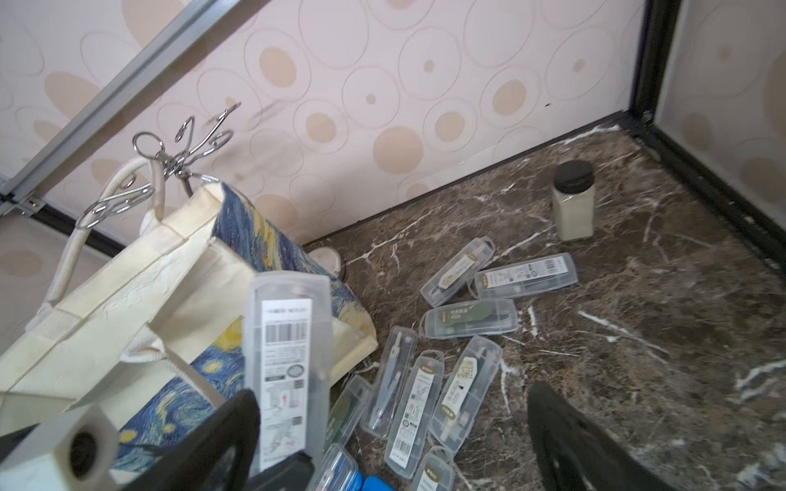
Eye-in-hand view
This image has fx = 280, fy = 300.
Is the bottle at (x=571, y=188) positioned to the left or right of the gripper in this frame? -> right
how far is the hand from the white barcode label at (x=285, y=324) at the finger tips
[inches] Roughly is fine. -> 3
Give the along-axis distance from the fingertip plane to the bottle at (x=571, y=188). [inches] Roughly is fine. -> 10
